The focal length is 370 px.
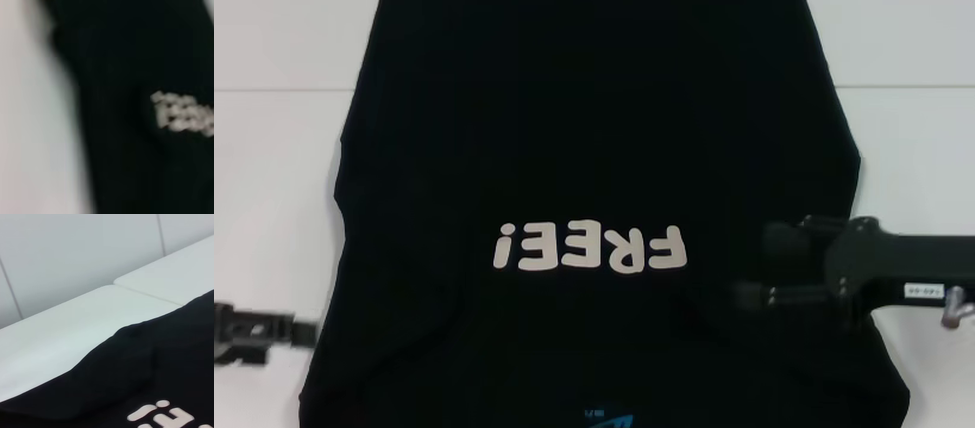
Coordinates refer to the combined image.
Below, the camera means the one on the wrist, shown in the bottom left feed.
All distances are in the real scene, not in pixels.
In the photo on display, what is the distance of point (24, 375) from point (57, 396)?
104 mm

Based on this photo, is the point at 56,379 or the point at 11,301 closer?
the point at 56,379

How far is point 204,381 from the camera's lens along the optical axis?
1.493 feet

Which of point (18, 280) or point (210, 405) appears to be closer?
point (210, 405)

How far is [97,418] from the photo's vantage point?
0.43 m

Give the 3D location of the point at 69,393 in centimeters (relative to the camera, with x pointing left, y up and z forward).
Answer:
(5.0, -9.5, 48.9)

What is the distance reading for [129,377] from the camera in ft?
1.62

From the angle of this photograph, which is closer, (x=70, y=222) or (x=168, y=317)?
(x=168, y=317)

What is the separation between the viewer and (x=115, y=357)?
547 millimetres

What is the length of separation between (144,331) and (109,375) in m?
0.13

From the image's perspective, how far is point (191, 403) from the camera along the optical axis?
16.74 inches

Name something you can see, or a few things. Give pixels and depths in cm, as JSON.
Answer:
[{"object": "white panelled wall", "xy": [73, 234], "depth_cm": 85.5}]

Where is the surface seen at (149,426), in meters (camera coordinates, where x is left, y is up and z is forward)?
(-0.045, -0.113, 0.402)

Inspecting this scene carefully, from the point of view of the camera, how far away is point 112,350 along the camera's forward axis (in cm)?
56.9

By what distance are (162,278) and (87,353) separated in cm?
31.3

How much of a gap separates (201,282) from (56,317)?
0.29 metres

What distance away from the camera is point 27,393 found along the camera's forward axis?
50.9cm

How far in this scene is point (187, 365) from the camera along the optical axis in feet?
1.61
